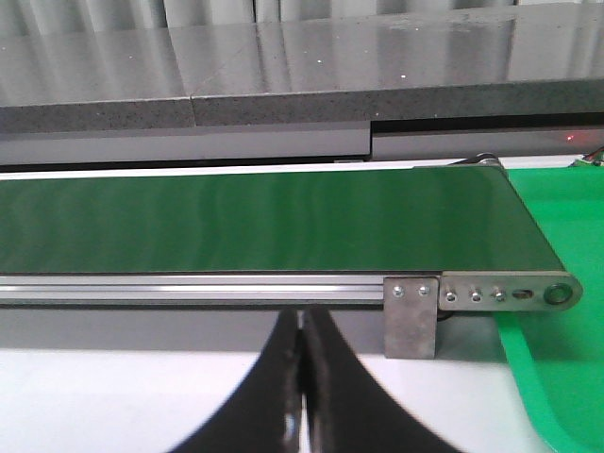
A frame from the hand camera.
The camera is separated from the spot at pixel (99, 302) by three hundred thirty-five millimetres.
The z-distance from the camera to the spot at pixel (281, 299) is three hundred fifteen millimetres.
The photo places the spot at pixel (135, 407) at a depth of three hundred eight millimetres.
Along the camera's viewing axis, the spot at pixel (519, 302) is two hundred eighty-eight millimetres out.
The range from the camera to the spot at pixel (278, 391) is seventy-seven millimetres.
